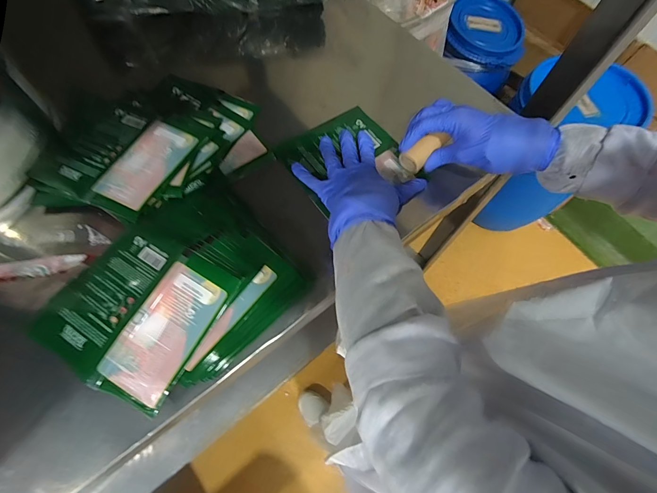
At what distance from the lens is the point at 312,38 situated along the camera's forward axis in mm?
594

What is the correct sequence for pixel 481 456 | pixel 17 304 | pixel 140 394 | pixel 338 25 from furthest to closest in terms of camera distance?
pixel 338 25 → pixel 17 304 → pixel 140 394 → pixel 481 456

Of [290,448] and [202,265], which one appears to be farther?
[290,448]

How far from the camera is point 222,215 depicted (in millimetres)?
355

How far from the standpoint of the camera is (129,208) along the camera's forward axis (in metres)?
0.354

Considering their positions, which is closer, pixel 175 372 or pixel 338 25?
pixel 175 372

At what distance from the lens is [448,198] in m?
0.424

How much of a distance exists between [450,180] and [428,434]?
12.74 inches

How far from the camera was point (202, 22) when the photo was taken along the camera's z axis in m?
0.538

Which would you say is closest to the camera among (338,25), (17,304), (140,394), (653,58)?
(140,394)

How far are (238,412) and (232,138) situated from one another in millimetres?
619

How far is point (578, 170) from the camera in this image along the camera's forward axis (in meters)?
0.323

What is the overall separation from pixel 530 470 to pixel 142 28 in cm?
71.6

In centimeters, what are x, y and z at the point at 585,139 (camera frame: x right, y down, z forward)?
(24.7, -10.3, 31.7)

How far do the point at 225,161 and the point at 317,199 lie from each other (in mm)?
128

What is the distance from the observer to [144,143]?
391mm

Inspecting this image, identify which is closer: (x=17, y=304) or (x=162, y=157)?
(x=162, y=157)

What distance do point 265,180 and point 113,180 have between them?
0.167 meters

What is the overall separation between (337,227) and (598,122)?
3.357 feet

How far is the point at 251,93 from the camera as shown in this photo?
1.186 metres

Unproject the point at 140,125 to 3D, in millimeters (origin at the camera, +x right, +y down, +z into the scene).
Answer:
(-233, -149, 409)

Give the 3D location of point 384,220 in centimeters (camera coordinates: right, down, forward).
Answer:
(5.2, -2.4, 30.5)

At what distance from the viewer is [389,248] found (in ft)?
0.889
